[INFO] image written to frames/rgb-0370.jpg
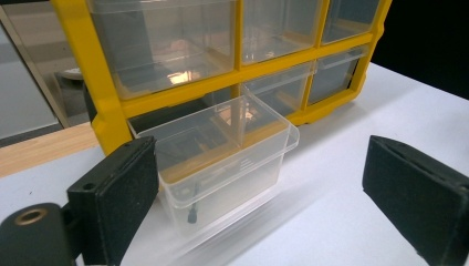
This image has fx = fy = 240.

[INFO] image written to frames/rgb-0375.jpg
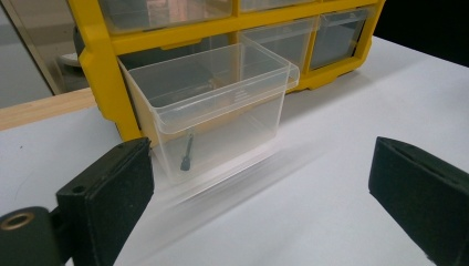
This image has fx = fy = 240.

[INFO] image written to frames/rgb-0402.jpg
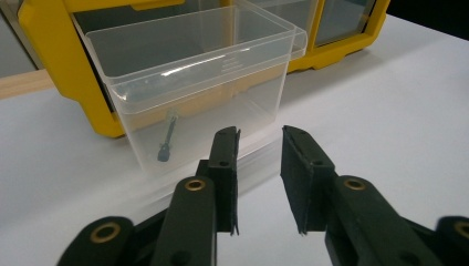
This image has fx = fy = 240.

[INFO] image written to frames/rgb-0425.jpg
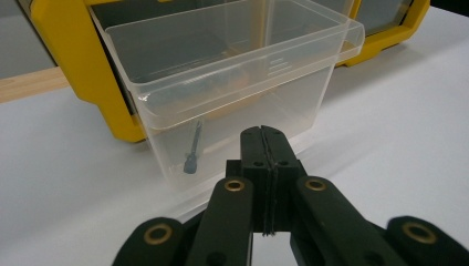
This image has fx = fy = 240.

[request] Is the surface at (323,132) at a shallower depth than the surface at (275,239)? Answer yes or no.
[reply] No.
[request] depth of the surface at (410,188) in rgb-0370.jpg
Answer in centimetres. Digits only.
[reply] 7.2
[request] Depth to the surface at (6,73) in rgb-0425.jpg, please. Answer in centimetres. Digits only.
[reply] 107.0
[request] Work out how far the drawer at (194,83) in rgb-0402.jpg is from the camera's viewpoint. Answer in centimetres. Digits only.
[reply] 11.9
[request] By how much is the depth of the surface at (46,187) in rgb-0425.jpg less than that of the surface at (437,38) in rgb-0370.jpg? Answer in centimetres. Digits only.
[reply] 51.8
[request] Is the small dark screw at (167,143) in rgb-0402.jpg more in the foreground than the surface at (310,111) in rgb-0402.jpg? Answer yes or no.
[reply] Yes.
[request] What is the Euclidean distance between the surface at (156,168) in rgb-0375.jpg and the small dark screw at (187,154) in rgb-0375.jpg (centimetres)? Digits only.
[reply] 6.8
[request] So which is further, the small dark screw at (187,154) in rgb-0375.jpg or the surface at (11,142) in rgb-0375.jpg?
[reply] surface at (11,142) in rgb-0375.jpg
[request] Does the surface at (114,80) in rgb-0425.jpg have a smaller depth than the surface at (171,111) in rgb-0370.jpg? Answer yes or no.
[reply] Yes.
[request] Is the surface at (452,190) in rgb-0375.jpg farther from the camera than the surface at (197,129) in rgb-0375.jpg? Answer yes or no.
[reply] No.
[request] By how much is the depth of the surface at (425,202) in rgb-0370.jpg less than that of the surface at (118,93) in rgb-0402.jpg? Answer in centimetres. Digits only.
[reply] 3.4
